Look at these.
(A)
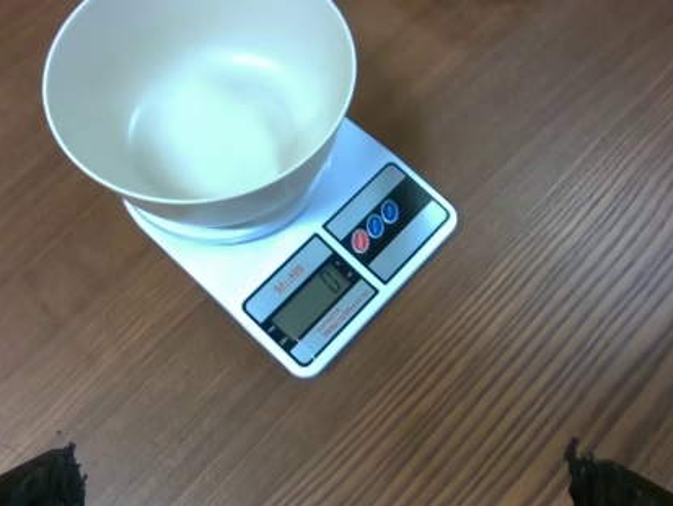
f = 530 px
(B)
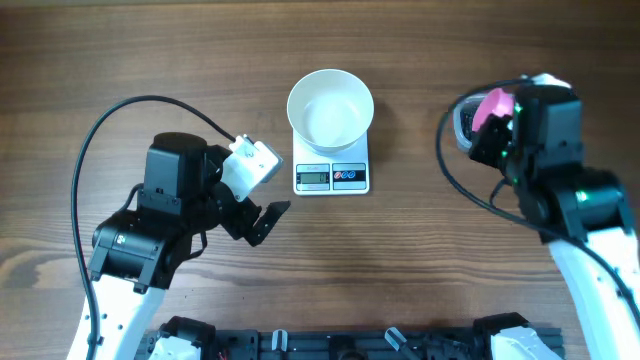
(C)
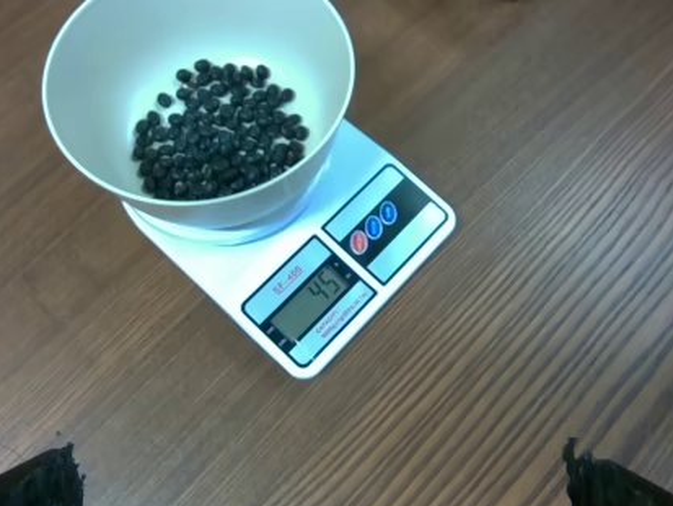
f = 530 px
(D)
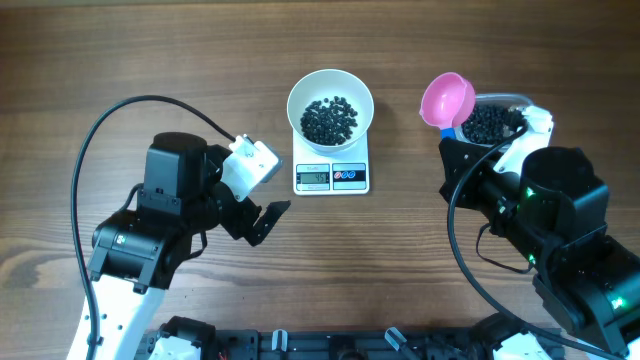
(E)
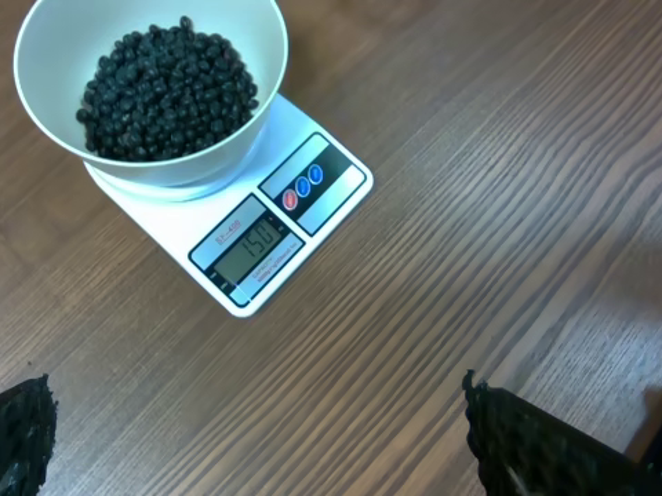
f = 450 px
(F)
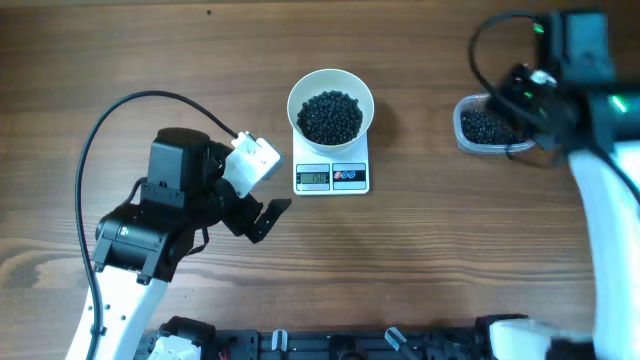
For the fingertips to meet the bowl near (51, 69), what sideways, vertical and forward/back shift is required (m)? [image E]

0.147 m left, 0.049 m up, 0.249 m forward

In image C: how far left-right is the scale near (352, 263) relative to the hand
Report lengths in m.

0.009 m right

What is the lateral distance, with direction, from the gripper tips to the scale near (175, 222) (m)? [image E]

0.069 m left

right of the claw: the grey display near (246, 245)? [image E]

no

